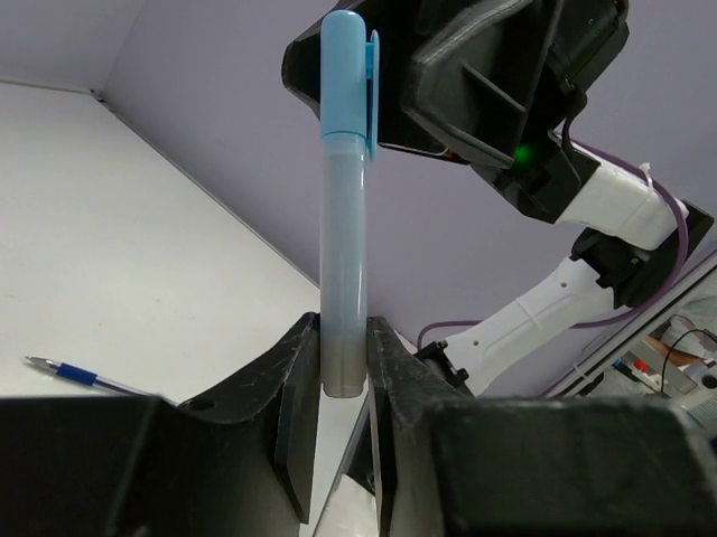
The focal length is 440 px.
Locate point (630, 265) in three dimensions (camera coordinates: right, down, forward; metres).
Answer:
(0.288, -0.010, 0.466)

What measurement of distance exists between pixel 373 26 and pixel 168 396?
375 mm

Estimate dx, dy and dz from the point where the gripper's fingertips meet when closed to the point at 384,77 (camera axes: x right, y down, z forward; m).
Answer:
(0.017, -0.108, 0.054)

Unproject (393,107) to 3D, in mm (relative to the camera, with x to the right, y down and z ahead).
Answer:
(15, -80, 209)

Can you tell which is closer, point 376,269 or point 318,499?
point 318,499

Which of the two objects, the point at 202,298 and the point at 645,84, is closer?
the point at 202,298

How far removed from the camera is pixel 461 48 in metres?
0.148

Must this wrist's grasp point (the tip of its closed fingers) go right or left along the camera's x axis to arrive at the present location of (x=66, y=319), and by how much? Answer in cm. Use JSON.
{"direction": "left", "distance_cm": 27.1}

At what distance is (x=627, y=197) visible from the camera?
1.300 feet

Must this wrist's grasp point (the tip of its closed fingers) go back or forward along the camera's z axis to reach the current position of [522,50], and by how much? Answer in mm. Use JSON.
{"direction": "forward", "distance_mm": 31}

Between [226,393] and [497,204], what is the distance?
0.731m

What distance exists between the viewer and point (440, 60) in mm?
138

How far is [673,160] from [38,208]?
87.3 centimetres

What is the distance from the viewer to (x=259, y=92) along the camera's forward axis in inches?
30.74

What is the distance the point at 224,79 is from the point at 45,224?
1.442 ft

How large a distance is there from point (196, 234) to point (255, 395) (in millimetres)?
643

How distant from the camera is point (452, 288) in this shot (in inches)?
31.83

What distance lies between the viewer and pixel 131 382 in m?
0.403

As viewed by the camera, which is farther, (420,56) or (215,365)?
(215,365)

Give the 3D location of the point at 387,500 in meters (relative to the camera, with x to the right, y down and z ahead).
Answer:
(0.002, 0.015, 0.030)

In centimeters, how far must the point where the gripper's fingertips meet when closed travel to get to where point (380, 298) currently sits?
69.6

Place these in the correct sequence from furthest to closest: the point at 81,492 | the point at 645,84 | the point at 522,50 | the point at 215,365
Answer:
the point at 645,84 > the point at 215,365 > the point at 522,50 > the point at 81,492

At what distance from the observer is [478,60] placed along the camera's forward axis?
0.540 ft

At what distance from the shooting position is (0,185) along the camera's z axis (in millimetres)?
482

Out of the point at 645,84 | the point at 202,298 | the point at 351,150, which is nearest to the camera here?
the point at 351,150

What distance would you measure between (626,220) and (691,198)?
37.2 cm

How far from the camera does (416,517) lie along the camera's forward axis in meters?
0.029
